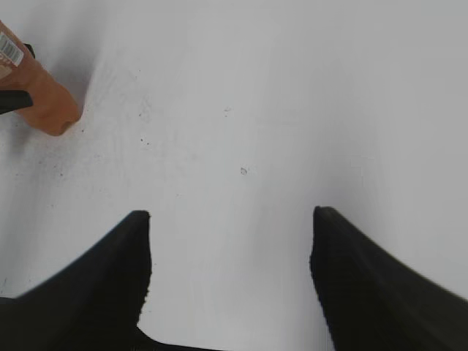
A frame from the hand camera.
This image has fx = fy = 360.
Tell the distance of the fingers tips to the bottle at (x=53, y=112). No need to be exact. 38 centimeters
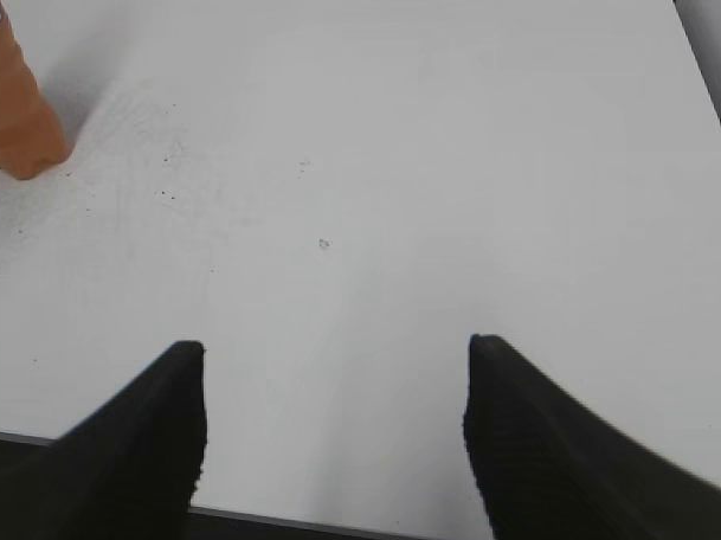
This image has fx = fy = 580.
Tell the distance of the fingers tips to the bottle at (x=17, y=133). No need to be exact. 40 centimeters
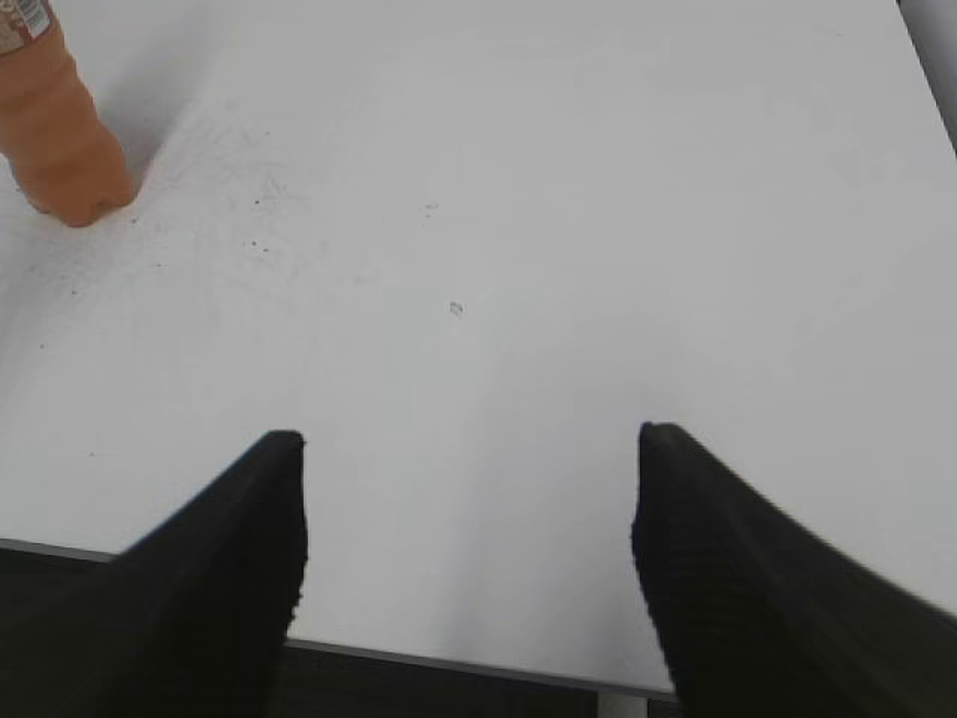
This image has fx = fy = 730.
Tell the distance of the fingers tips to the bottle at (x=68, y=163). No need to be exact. 40 centimeters
